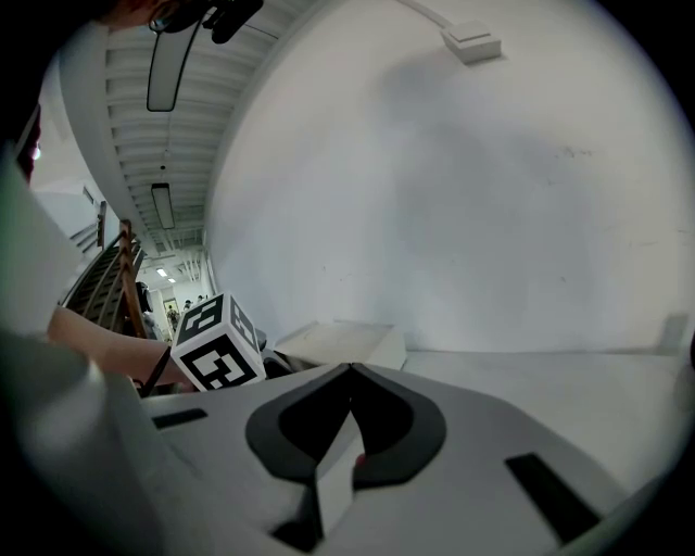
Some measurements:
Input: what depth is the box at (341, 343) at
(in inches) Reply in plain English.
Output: Approximately 11.4 in.
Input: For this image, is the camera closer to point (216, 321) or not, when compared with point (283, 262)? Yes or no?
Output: yes
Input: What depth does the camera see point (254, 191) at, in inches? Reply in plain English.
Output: Roughly 26.7 in from the viewpoint.
